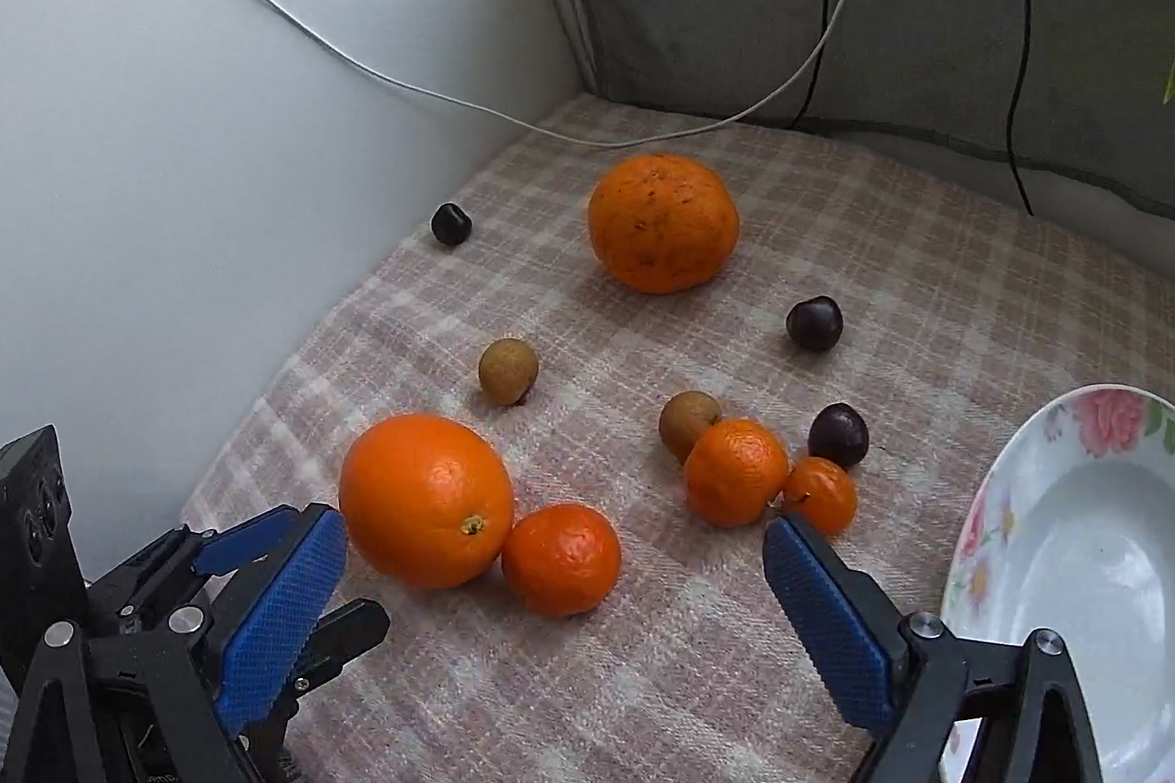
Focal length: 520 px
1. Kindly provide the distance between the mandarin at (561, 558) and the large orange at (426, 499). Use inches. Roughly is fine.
About 2 inches
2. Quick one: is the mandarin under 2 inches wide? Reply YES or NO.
YES
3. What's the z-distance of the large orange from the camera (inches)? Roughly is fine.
About 6 inches
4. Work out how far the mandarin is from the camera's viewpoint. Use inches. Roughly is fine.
About 6 inches
